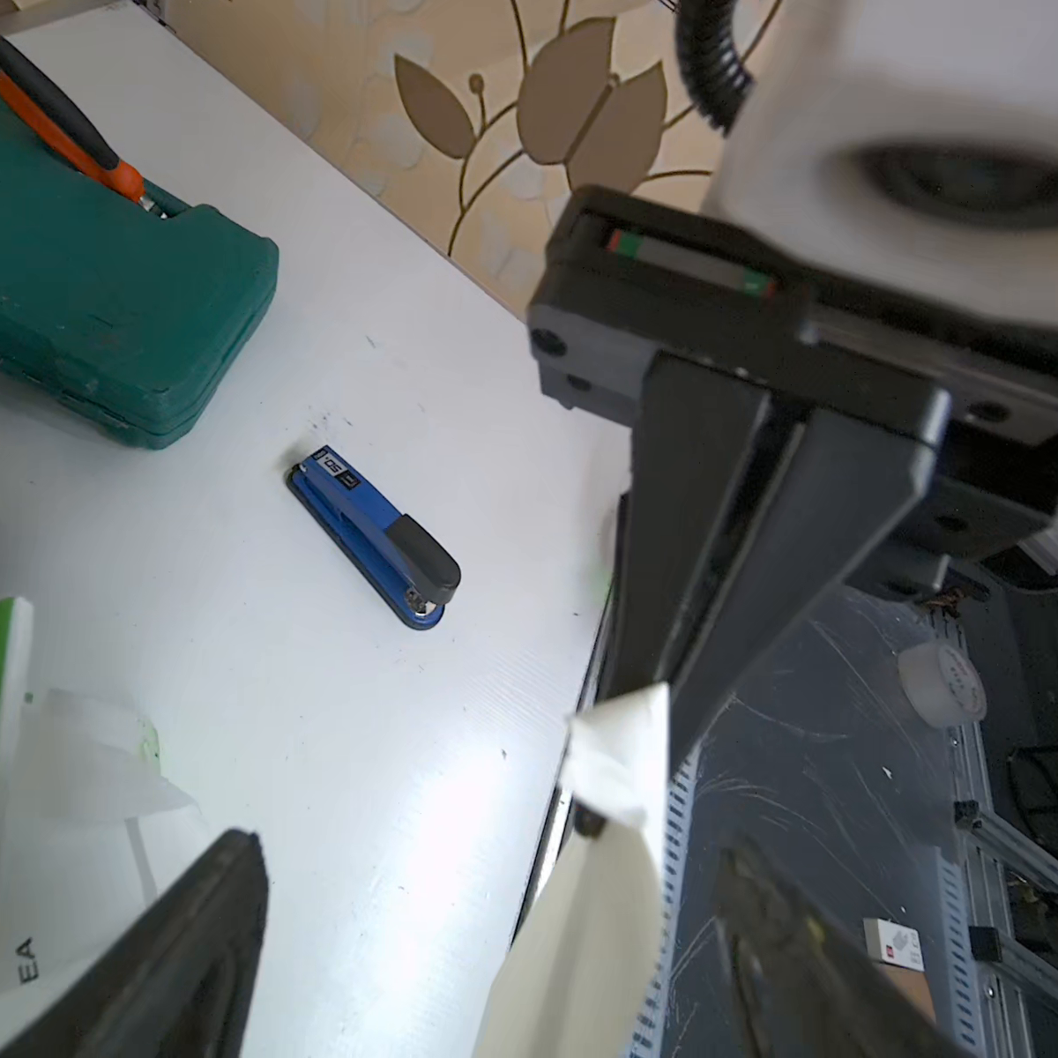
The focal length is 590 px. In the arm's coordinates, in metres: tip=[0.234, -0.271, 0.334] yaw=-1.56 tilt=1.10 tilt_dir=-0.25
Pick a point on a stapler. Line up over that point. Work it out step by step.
Stapler: pixel (412, 570)
Going straight down, the gripper lands at: (230, 908)
Error right in the image ~ 0.076 m
Error up in the image ~ 0.199 m
Image right, in the arm's axes = (cos(yaw), sin(yaw)) = (cos(-1.56), sin(-1.56)) = (0.011, -1.000)
Image up, in the arm's axes = (-sin(yaw), cos(yaw)) = (1.000, 0.011)
Move = error right * image right + error up * image up = 0.076 * (0.011, -1.000) + 0.199 * (1.000, 0.011) = (0.200, -0.074) m
New position = tip + move = (0.234, -0.271) + (0.200, -0.074) = (0.434, -0.345) m
Distance to move = sqrt(0.200**2 + (-0.074)**2) = 0.213 m
Lined up before the move (within 0.02 m)? 0.213 >= 0.02, so no
